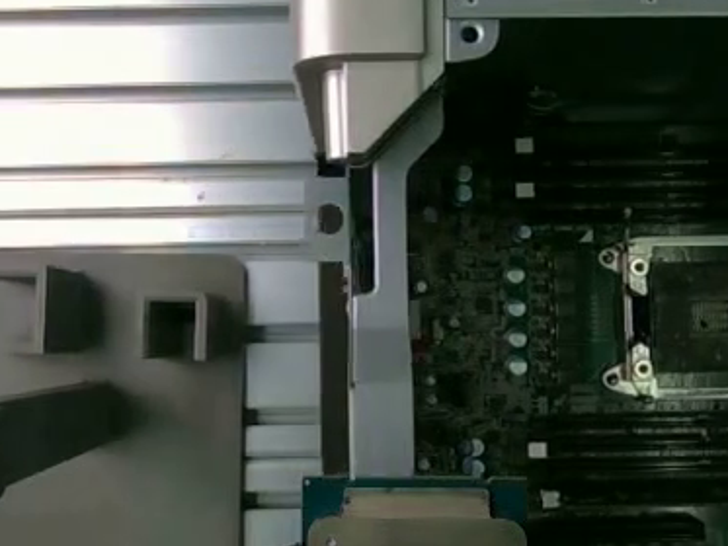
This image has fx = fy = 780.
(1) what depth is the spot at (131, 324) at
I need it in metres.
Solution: About 0.370 m from the camera.
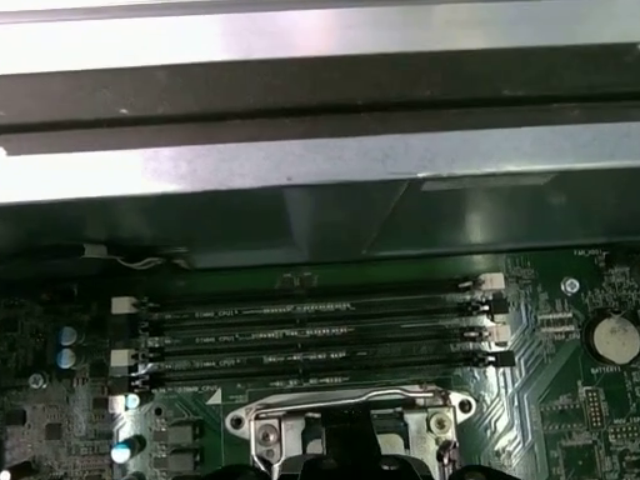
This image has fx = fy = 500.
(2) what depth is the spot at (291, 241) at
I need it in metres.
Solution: About 0.169 m from the camera.
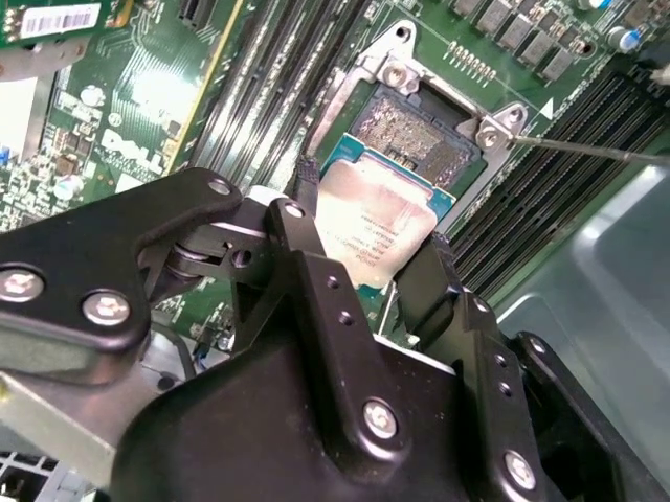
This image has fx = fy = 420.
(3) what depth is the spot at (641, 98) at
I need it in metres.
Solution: About 0.159 m from the camera.
